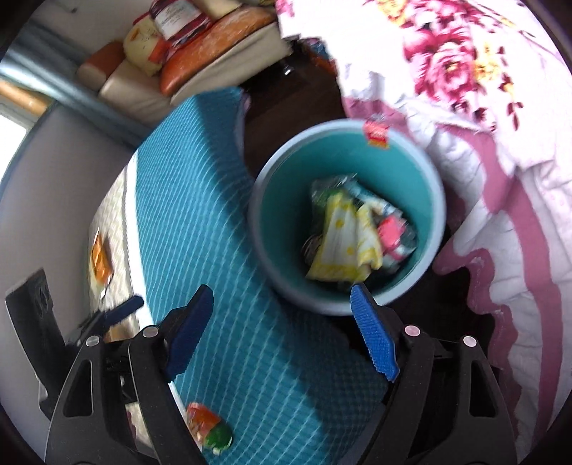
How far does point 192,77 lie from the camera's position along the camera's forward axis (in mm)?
786

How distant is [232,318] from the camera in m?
0.196

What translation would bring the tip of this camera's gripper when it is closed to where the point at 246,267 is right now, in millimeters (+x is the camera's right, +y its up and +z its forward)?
(-35, 2, 75)

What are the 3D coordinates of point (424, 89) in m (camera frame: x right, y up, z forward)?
(0.175, 0.173, 0.185)

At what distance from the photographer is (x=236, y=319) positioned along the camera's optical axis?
0.636ft

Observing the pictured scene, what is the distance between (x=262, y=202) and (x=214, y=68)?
0.914 meters

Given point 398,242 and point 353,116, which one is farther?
point 353,116

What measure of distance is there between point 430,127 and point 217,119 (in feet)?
1.184

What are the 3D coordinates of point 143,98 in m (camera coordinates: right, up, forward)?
(-0.669, 0.634, 0.757)

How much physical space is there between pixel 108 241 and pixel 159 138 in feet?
0.839

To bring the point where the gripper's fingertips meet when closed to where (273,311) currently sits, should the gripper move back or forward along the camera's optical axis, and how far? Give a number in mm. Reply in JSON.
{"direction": "forward", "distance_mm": 58}

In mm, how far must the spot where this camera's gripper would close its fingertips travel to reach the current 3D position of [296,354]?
84

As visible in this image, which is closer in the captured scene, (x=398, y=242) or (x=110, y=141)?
(x=398, y=242)

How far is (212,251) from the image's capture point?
0.227 meters

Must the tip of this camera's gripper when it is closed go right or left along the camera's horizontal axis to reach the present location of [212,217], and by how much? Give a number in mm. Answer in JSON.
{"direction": "left", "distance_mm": 79}

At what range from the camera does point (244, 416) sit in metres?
0.162

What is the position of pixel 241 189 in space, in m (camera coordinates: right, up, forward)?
(-0.055, 0.056, 0.290)

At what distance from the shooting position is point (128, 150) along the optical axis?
975mm

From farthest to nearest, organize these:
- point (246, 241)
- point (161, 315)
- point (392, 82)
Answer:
point (392, 82) > point (161, 315) > point (246, 241)

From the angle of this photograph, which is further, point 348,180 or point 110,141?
point 110,141

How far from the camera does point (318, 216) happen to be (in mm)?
358

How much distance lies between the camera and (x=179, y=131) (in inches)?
13.40

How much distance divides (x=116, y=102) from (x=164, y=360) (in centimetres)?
116.3

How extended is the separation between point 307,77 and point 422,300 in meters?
1.145

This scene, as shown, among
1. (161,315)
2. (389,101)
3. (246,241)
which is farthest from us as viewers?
(389,101)

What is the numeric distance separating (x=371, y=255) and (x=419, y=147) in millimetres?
209

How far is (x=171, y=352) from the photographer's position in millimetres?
64
